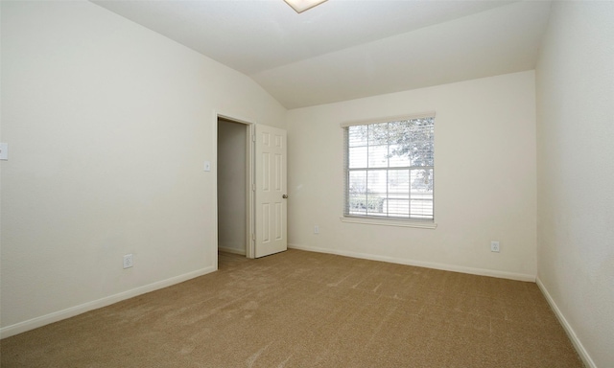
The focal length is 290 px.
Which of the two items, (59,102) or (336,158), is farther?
(336,158)

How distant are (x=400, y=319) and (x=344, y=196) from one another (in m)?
2.41

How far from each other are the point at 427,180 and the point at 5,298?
14.2ft

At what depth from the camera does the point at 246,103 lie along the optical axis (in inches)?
169

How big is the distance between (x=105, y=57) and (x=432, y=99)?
372cm

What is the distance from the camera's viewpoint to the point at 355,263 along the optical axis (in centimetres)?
413

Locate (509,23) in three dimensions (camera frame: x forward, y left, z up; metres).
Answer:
(2.78, -1.92, 1.52)

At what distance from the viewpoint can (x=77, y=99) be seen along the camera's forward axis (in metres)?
2.51

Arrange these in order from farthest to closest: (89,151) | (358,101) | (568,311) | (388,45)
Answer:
(358,101) → (388,45) → (89,151) → (568,311)

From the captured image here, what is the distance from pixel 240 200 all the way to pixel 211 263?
4.17ft

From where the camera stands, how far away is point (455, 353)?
74.7 inches

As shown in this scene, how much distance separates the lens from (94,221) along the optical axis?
2623 mm

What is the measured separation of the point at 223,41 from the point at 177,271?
2.67m

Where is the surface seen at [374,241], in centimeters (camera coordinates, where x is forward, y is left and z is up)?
(431, -100, -85)

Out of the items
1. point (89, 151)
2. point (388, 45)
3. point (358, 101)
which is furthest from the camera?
point (358, 101)

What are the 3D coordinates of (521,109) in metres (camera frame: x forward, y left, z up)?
(3.37, -2.46, 0.85)

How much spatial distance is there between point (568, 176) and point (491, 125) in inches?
62.4

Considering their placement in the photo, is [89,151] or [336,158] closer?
[89,151]

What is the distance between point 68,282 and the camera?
245cm

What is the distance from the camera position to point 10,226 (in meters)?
2.15

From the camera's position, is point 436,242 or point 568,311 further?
point 436,242

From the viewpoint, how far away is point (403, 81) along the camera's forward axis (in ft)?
12.8

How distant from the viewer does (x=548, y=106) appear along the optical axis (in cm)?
271
